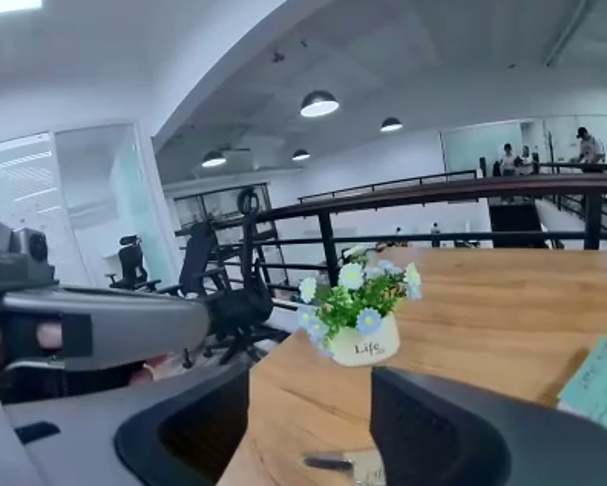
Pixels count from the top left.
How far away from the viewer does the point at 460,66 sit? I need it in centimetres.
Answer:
338 cm
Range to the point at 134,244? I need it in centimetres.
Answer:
301 cm
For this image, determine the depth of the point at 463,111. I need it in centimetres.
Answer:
393 cm
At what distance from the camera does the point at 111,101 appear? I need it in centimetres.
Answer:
189 cm
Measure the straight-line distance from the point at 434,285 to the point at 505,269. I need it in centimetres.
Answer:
23 cm
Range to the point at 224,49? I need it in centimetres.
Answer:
130 cm
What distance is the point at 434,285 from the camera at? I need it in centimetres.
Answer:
54 cm
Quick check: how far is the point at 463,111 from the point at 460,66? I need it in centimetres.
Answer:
91 cm
